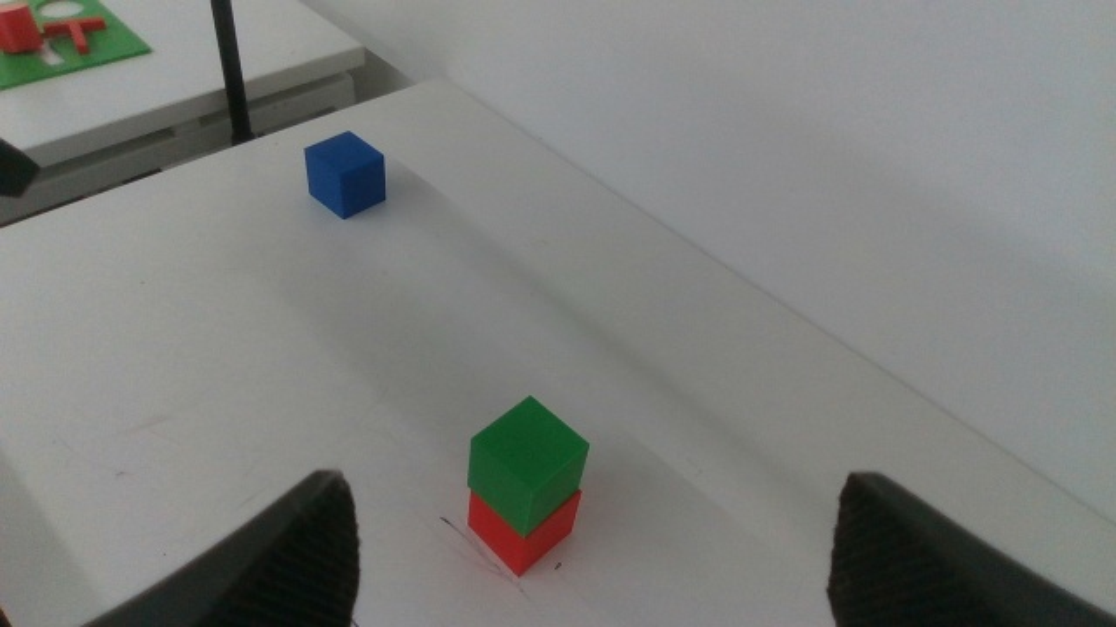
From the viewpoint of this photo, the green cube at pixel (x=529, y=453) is 44 centimetres away.
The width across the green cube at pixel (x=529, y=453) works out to 7 centimetres.
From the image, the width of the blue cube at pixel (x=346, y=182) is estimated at 8 centimetres.
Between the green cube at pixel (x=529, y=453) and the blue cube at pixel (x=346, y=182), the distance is 37 centimetres.
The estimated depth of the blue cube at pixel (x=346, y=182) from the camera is 70 centimetres.
